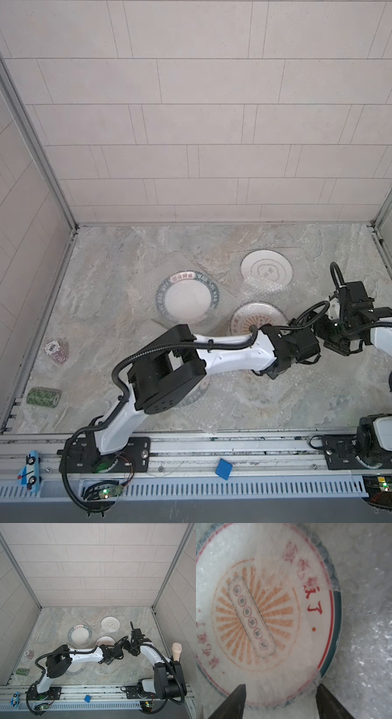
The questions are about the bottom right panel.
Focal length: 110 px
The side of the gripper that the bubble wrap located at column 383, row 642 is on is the right.
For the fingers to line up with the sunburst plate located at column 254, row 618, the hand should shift 3 cm to the left.
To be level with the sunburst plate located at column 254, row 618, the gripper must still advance 4 cm.
